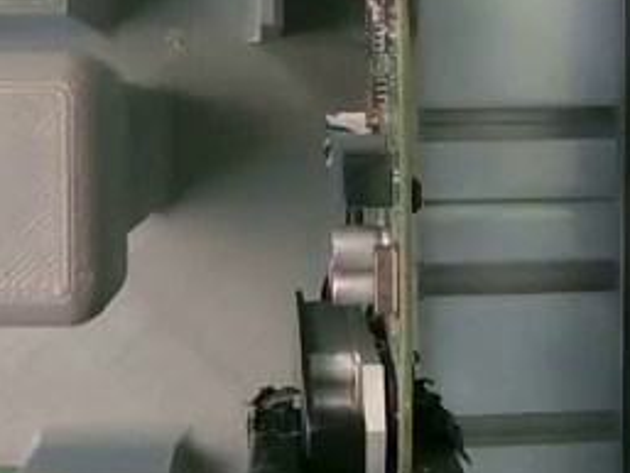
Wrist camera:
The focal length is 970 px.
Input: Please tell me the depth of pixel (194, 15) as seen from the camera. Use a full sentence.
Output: From the lens, pixel (194, 15) is about 236 mm away.
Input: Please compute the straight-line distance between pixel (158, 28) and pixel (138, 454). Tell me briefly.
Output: Straight-line distance, pixel (158, 28) to pixel (138, 454): 104 mm.
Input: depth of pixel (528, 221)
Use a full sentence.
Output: The camera depth at pixel (528, 221) is 251 mm.
